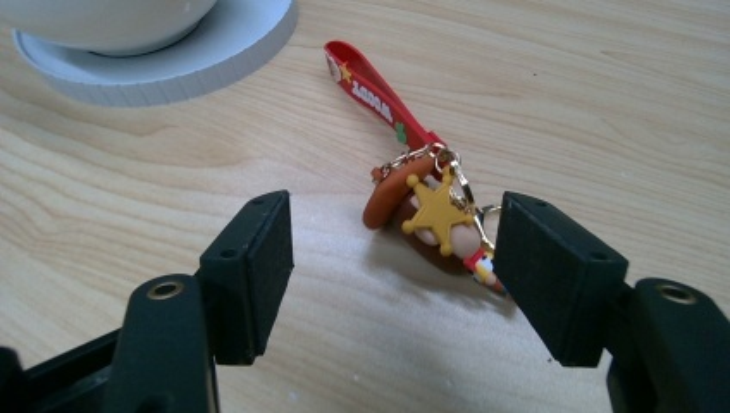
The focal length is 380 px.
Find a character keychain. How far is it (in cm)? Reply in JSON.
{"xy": [422, 197], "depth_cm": 13.7}
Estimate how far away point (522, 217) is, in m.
0.090
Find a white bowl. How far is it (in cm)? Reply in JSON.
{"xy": [114, 28], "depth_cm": 17.1}
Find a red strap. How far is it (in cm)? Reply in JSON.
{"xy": [355, 74], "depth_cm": 18.9}
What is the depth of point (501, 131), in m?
0.194
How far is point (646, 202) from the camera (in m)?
0.170
